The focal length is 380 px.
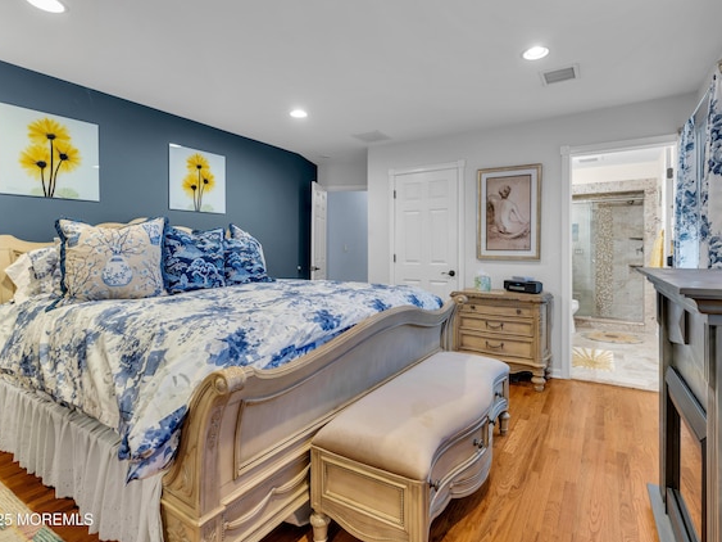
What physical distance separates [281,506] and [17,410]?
1.69 meters

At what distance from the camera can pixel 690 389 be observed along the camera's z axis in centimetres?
120

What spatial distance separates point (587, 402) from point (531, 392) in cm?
43

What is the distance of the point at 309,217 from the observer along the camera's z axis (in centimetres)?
518

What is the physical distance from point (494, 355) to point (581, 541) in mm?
1996

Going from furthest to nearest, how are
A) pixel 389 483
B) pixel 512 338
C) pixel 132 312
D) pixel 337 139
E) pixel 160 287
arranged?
1. pixel 337 139
2. pixel 512 338
3. pixel 160 287
4. pixel 132 312
5. pixel 389 483

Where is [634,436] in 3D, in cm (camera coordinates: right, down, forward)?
(172, 104, 234)

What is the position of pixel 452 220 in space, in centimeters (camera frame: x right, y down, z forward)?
(98, -54, 406)

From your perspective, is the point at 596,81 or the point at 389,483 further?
the point at 596,81

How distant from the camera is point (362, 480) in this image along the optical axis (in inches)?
55.0

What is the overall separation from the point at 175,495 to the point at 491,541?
121 cm

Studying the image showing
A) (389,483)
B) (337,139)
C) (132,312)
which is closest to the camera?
(389,483)

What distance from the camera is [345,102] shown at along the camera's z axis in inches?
126

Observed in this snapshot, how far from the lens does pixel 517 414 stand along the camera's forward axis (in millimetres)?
2727

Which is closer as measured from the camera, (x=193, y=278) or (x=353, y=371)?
(x=353, y=371)

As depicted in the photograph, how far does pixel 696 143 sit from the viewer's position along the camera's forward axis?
2374 millimetres

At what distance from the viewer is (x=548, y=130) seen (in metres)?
3.52

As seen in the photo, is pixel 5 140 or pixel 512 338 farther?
pixel 512 338

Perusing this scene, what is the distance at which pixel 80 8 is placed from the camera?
6.65 ft

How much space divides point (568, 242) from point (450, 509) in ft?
8.71

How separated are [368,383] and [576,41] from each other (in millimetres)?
2341

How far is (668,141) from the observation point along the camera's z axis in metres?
3.03

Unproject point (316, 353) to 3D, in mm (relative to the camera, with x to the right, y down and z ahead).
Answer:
(-177, 329, 1528)
